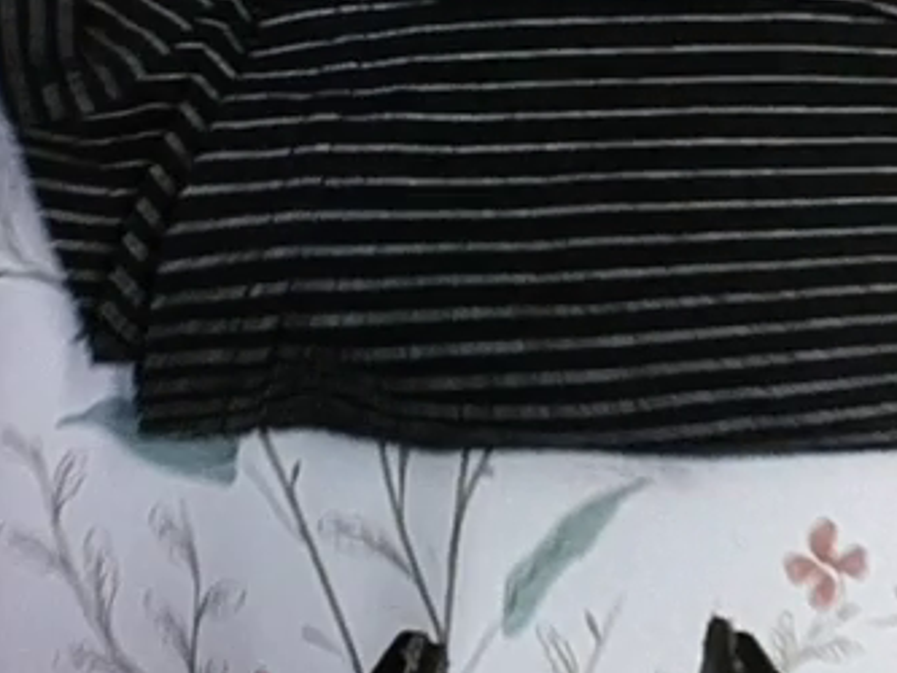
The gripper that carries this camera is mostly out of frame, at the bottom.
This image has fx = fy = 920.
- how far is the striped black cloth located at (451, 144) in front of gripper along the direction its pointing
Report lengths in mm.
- Roughly 72mm.
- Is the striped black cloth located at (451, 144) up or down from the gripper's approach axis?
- It's up in the gripper's frame.
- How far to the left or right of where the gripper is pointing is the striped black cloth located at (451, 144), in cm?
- Should be 2.0cm left.
